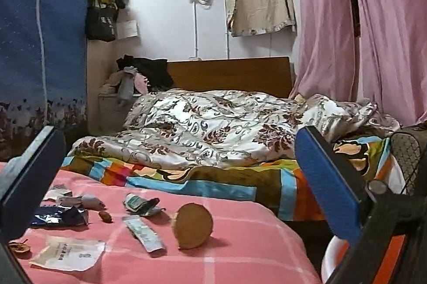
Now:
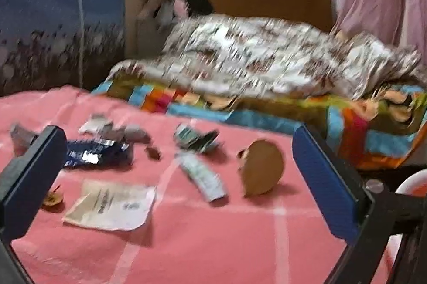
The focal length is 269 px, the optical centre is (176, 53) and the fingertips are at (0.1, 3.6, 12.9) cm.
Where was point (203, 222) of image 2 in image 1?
[143, 267]
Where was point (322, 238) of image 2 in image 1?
[247, 279]
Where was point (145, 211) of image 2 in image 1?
[95, 259]
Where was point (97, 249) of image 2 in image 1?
out of view
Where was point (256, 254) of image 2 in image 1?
out of view
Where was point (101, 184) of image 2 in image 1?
[61, 238]
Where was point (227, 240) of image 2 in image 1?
[161, 280]
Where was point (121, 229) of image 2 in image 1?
[76, 271]
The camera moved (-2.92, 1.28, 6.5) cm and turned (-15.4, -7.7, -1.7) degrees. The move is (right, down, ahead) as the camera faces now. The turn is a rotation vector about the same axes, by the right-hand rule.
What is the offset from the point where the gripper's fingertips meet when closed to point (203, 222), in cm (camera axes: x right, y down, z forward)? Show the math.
Same point in image 1: (143, 267)
Lens distortion: too large to triangulate
Depth ≈ 18.3 cm
Right of the camera ≈ 2.2 cm
Down from the camera ≈ 13.6 cm
Offset = (right, down, depth) - fingertips = (2.2, 13.6, 18.3) - (0.1, 3.6, 12.9) = (2.1, 10.0, 5.4) cm
Between the fingers? no
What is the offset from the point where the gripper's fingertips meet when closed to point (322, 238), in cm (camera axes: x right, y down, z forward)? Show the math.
Same point in image 1: (247, 279)
Lens distortion: too large to triangulate
Depth ≈ 15.2 cm
Right of the camera ≈ 11.8 cm
Down from the camera ≈ 14.9 cm
Offset = (right, down, depth) - fingertips = (11.8, 14.9, 15.2) - (0.1, 3.6, 12.9) = (11.7, 11.3, 2.3) cm
Between the fingers? no
